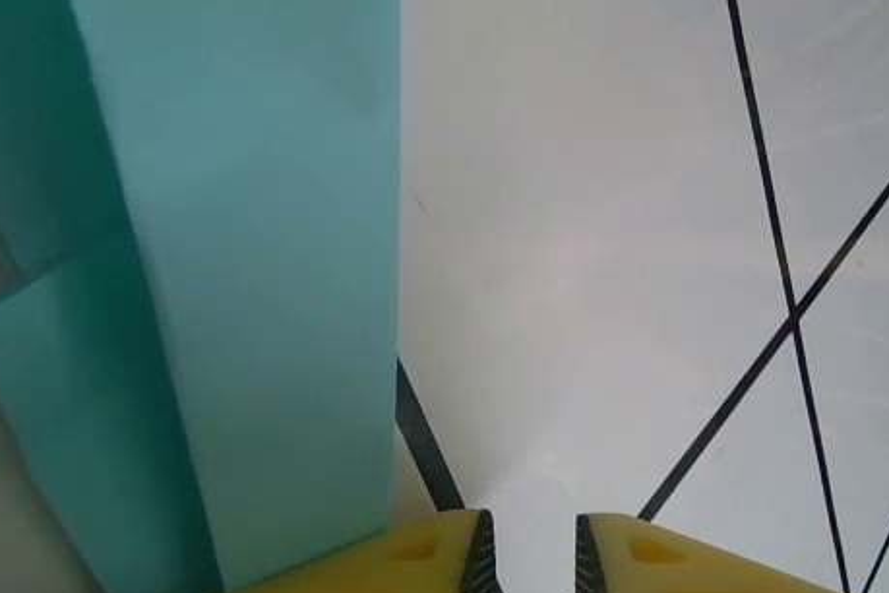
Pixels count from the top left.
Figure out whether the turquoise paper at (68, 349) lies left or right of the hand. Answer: left
